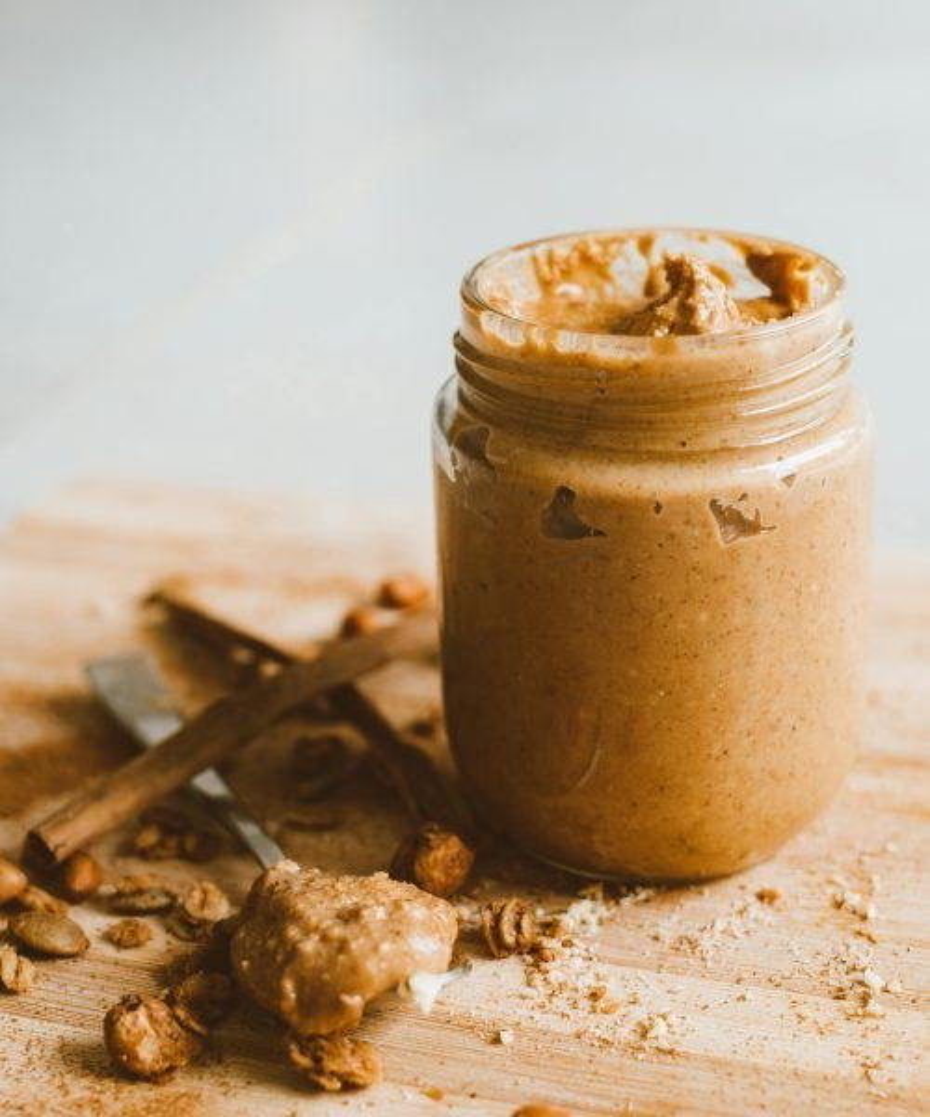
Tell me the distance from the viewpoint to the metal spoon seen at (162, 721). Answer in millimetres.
407 millimetres
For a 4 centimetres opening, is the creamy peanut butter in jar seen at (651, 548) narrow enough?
no
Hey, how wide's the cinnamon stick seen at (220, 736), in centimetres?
0.8 centimetres
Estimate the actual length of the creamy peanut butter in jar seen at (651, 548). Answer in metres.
0.094 metres
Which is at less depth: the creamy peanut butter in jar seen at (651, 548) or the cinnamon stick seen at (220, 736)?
the creamy peanut butter in jar
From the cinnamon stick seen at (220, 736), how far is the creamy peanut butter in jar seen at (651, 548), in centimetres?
9.2 centimetres
